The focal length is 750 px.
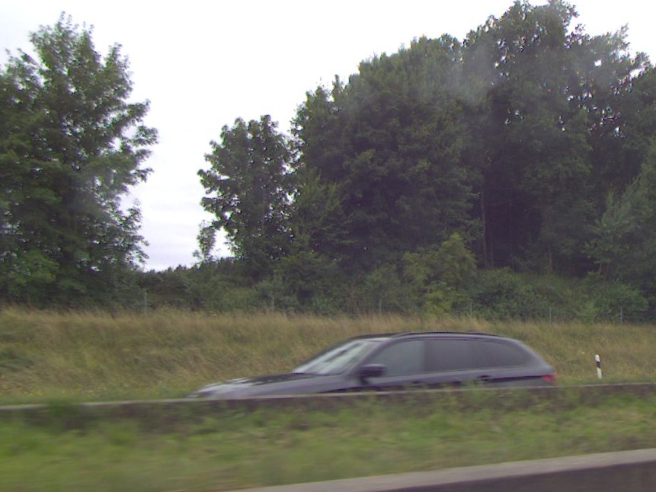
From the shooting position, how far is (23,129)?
118 ft

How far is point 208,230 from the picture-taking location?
132 feet

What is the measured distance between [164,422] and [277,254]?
42.4m

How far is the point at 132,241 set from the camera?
37.7 meters

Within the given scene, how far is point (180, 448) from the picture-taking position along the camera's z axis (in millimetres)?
3926

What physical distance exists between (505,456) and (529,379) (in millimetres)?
3443

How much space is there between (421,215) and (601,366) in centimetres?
4807

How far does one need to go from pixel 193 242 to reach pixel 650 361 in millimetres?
35205

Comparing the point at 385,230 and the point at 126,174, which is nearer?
the point at 126,174

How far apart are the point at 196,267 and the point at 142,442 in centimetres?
3624

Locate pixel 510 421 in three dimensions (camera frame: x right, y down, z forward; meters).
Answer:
(1.26, 1.16, 5.00)

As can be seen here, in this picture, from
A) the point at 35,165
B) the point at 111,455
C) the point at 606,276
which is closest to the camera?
the point at 111,455

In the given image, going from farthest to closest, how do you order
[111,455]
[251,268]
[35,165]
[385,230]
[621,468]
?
[385,230] → [251,268] → [35,165] → [111,455] → [621,468]

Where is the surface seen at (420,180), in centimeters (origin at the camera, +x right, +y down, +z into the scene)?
(633, -426, 5102)

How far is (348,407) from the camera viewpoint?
519cm

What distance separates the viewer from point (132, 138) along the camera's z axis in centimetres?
4089

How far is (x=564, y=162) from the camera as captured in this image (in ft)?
188

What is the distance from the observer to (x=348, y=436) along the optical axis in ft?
13.8

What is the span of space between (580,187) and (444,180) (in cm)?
1410

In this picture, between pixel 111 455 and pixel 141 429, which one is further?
pixel 141 429

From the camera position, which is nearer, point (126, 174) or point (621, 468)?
point (621, 468)

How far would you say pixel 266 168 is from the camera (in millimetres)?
48696

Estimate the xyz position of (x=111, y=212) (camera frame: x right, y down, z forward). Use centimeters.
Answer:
(-1144, -166, 4156)
